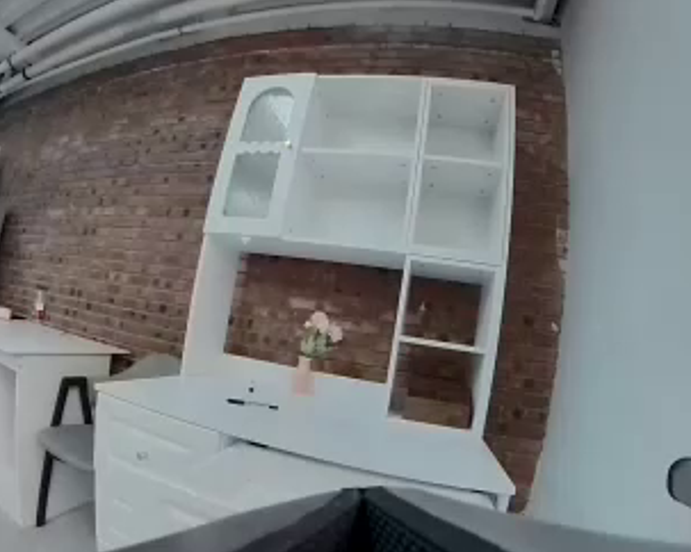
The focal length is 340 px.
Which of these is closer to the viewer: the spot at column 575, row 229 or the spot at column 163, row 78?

spot at column 575, row 229

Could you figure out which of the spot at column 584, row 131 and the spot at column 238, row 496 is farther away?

spot at column 584, row 131

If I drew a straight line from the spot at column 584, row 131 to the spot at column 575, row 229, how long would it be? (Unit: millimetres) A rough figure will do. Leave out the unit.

383

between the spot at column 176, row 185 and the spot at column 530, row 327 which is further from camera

spot at column 176, row 185

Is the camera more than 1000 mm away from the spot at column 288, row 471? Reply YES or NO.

NO

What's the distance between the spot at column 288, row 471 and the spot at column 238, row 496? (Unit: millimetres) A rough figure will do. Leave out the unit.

118

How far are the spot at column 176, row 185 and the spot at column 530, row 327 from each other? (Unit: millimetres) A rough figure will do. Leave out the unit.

1719

